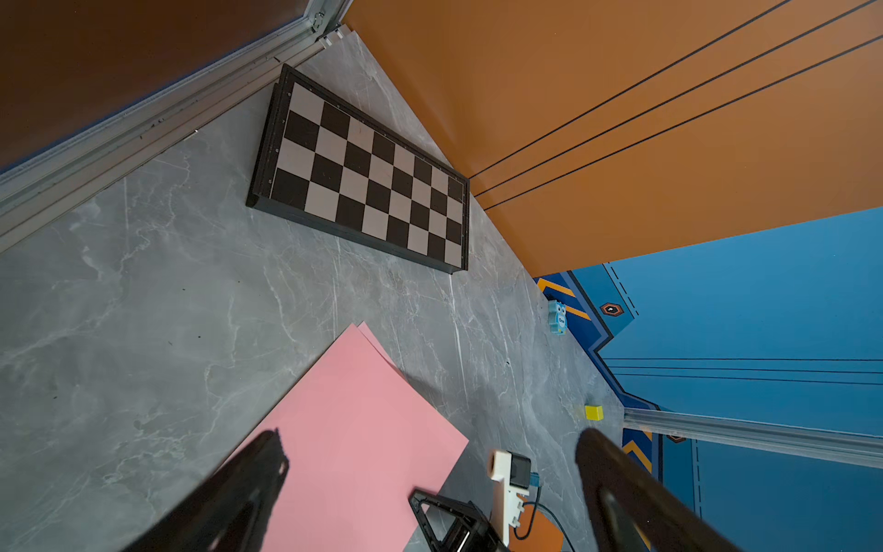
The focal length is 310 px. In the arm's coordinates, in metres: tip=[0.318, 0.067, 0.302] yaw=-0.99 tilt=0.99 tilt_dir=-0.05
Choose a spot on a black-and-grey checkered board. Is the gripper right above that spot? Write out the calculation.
Black-and-grey checkered board: at (368, 176)
Going straight down, the gripper lands at: (237, 391)
Gap right in the image ≈ 0.105 m
Gap up in the image ≈ 0.244 m
Image right, in the arm's axes = (cos(yaw), sin(yaw)) = (cos(-0.99), sin(-0.99)) = (0.549, -0.836)
Image up, in the arm's axes = (-sin(yaw), cos(yaw)) = (0.836, 0.549)
Move = gap right · image right + gap up · image up = 0.105 · (0.549, -0.836) + 0.244 · (0.836, 0.549) = (0.262, 0.046) m
Target = tip + move = (0.318, 0.067) + (0.262, 0.046) = (0.580, 0.113) m
Distance to move = √(0.262² + 0.046²) = 0.266 m
Lined up (within 0.02 m)? 0.266 ≥ 0.02, so no
